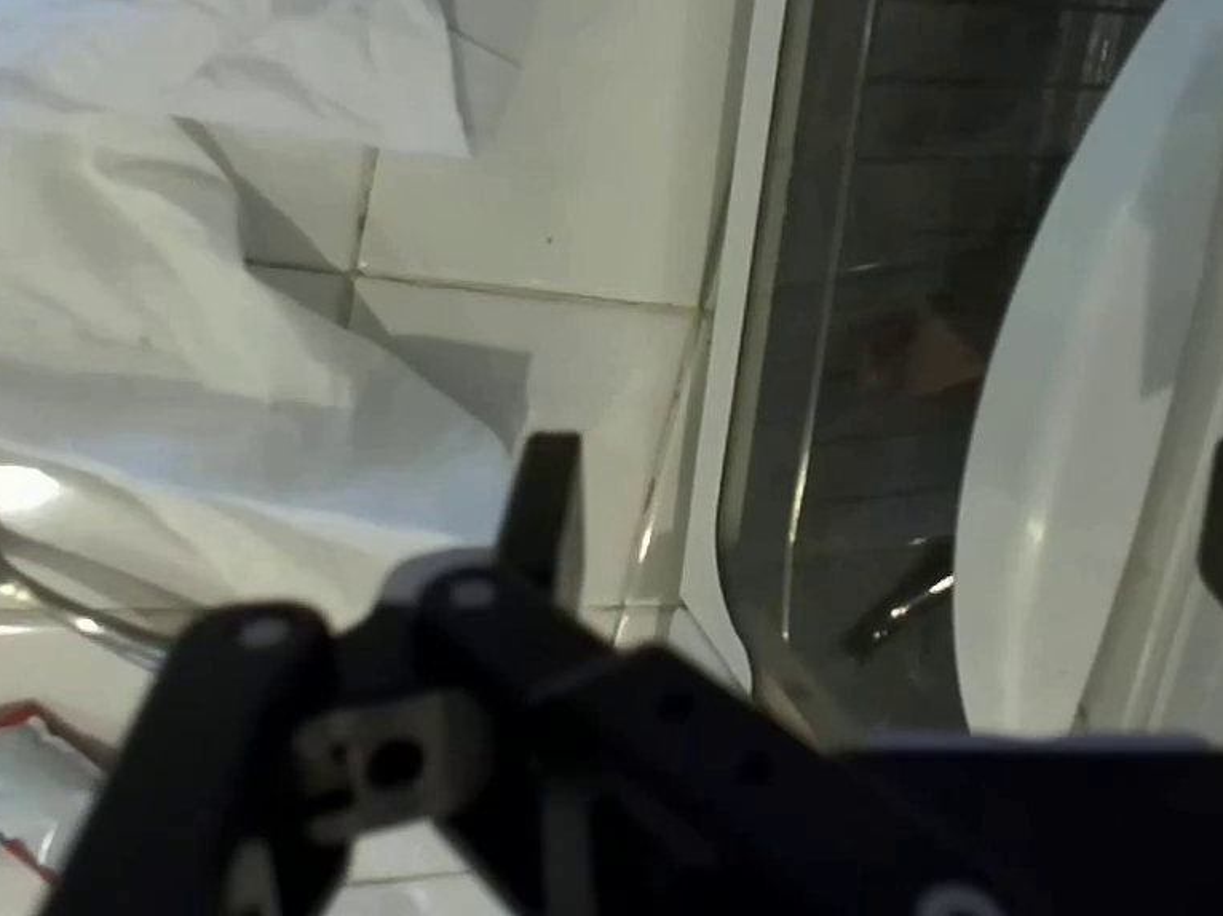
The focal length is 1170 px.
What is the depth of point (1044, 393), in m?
0.173
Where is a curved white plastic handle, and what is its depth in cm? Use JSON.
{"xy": [1080, 383], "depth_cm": 16.9}
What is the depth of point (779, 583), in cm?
34.5
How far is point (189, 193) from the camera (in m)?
0.296
